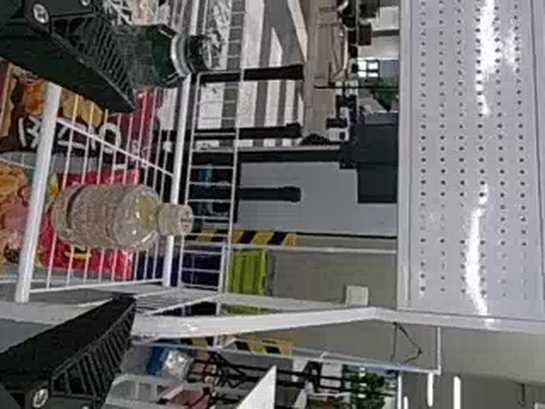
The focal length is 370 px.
| viewer distance to the surface at [533, 355] | 1.850 m |
| front-most of the surface at [448, 339], the surface at [499, 92] | The surface at [499, 92] |
| depth reading for the surface at [390, 41] | 7.957 m |
| further back: the surface at [157, 205] or the surface at [489, 288] | The surface at [489, 288] |
| the surface at [19, 290] distance to camera | 0.319 m |
| straight-line distance the surface at [19, 290] to the surface at [448, 339] | 2.121 m |
